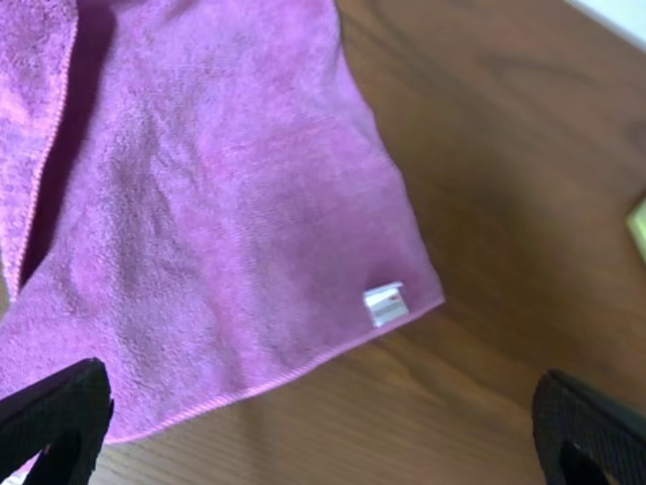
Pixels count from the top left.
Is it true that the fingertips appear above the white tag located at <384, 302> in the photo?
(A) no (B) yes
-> A
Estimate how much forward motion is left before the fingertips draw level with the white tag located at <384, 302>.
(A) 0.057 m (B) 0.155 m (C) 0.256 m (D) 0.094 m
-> B
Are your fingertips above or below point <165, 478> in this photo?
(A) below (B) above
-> B
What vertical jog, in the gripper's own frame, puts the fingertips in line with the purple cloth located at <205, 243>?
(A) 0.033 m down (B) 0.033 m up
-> A
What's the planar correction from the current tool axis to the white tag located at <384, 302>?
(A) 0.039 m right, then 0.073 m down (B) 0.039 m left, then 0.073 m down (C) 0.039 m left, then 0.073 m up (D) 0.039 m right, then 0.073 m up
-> A
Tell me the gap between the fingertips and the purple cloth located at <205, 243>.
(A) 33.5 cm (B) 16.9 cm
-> B
